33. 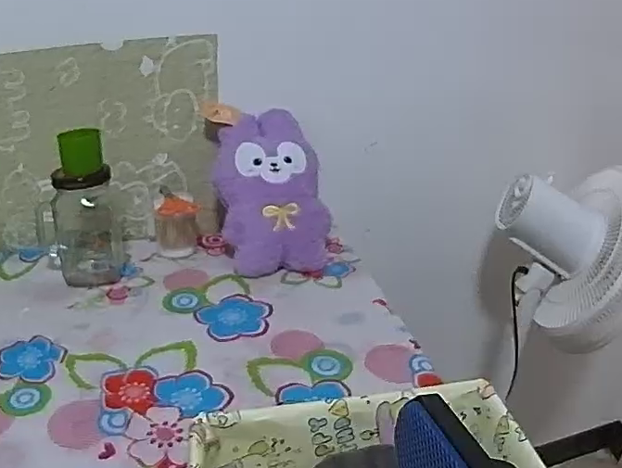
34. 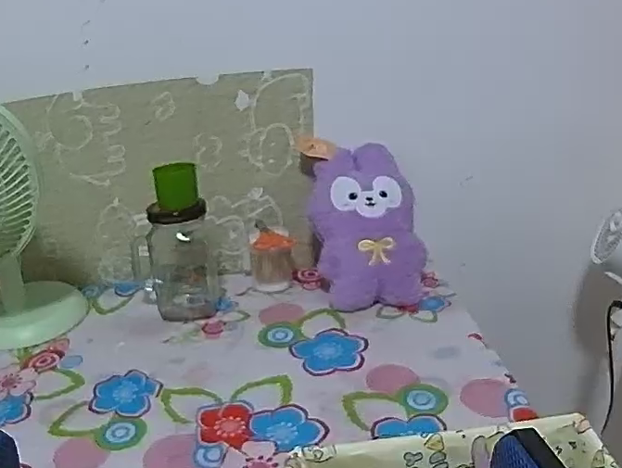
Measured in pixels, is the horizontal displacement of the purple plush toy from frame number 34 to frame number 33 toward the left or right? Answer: Left.
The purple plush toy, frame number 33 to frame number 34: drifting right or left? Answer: Right.
